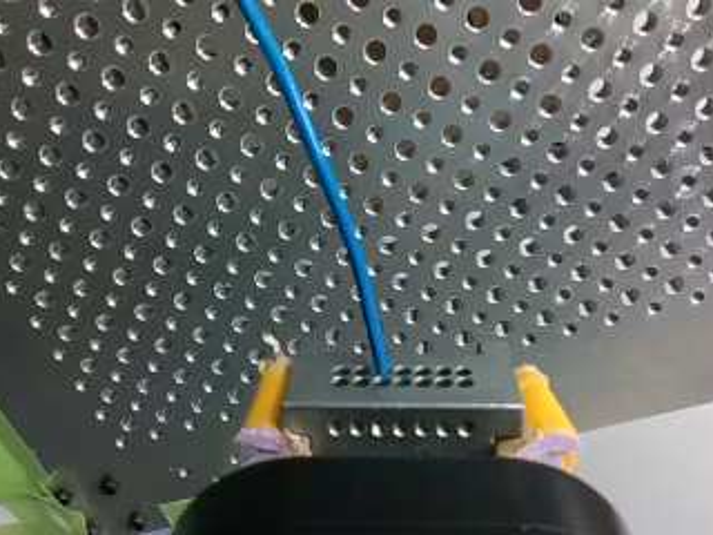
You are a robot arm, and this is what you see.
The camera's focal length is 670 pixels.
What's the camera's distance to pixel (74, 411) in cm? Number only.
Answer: 35.3
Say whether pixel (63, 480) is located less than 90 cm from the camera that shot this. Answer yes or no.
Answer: Yes
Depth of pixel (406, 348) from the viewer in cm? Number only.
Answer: 32.7
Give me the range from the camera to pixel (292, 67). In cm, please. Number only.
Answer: 26.4
